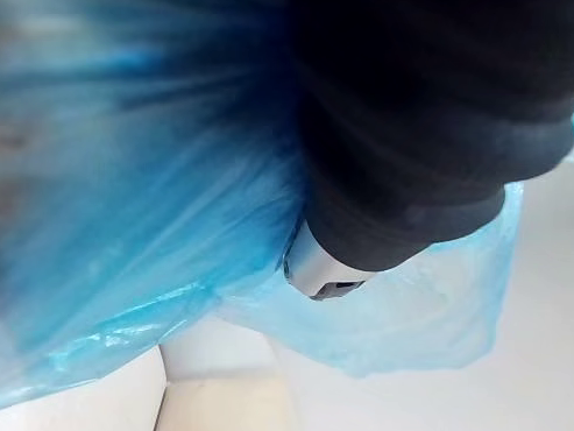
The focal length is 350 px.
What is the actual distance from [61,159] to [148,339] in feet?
0.283

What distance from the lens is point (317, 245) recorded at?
94 mm

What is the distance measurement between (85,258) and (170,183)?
3.0 centimetres

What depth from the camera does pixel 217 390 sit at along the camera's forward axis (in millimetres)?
883

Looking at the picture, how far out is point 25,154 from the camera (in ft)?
0.231

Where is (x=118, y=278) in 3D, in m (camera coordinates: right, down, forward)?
(-0.047, 0.018, 0.102)

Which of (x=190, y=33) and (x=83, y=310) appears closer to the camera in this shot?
(x=190, y=33)

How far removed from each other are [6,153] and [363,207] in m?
0.067

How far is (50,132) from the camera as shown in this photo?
69mm

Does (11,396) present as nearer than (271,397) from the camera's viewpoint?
Yes

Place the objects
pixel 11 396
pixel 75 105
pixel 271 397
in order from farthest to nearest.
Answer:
pixel 271 397 → pixel 11 396 → pixel 75 105

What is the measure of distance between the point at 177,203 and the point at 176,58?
0.033 metres

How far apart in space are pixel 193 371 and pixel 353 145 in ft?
3.441

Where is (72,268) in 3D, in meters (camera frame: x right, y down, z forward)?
(-0.053, 0.013, 0.092)

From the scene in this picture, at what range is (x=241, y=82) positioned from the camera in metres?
0.070

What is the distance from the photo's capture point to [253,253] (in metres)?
0.106

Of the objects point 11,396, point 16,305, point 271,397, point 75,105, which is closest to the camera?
point 75,105

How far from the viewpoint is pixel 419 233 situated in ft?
0.231

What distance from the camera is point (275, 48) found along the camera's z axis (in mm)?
67

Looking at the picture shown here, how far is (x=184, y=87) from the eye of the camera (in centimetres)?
6.9

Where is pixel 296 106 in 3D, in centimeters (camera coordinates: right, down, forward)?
(0.2, -2.2, 7.4)

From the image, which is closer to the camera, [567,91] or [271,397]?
[567,91]

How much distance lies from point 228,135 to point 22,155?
3.8 centimetres
